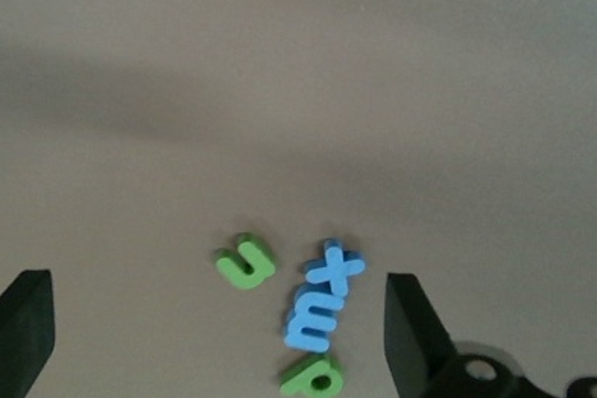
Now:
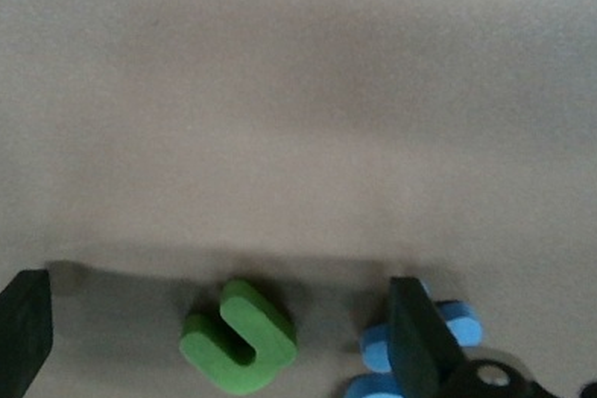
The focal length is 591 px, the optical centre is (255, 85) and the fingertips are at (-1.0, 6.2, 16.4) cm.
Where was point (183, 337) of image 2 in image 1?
[216, 260]
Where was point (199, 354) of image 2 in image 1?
[225, 268]
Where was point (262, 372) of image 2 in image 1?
[256, 278]
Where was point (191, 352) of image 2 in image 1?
[221, 267]
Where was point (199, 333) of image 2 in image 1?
[227, 258]
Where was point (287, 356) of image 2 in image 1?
[270, 271]
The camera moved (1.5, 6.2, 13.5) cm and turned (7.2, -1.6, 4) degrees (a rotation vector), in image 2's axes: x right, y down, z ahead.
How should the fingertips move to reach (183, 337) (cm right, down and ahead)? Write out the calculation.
In image 1: (216, 260)
Lens distortion: small
Without the rotation = (216, 260) rotated by (-7.2, 1.6, -4) degrees = (247, 346)
Disparity in x = 247 - 183 = 64 px
Pixels from centre = 247 - 255 = -8 px
Depth = (focal length · move right - pixels from centre · move ahead) / disparity = (591 · 1.5 - (-8) · 13.5) / 64 = (886.5 - (-108)) / 64 = 994.5 / 64 = 15.5 cm
Right of the camera = (x - centre x) · depth / focal length = (183 - 255) · 15.5 / 591 = -1.9 cm
Down from the camera = (y - centre y) · depth / focal length = (337 - 85) · 15.5 / 591 = 6.6 cm
From the fingertips = (right, down, depth) - fingertips = (-1.9, 6.6, 15.5) - (-1.0, 6.2, 16.4) = (-0.9, 0.4, -0.9) cm
Between the fingers? yes
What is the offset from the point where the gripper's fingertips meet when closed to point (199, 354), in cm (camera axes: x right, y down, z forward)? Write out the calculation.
In image 1: (225, 268)
Lens distortion: small
Without the rotation = (225, 268) rotated by (-7.2, 1.6, -4) degrees = (257, 354)
Disparity in x = 257 - 199 = 58 px
Pixels from centre = 257 - 255 = 2 px
Depth = (focal length · move right - pixels from centre · move ahead) / disparity = (591 · 1.5 - 2 · 13.5) / 58 = (886.5 - 27) / 58 = 859.5 / 58 = 14.8 cm
Right of the camera = (x - centre x) · depth / focal length = (199 - 255) · 14.8 / 591 = -1.4 cm
Down from the camera = (y - centre y) · depth / focal length = (354 - 85) · 14.8 / 591 = 6.7 cm
From the fingertips = (right, down, depth) - fingertips = (-1.4, 6.7, 14.8) - (-1.0, 6.2, 16.4) = (-0.4, 0.5, -1.6) cm
Between the fingers? yes
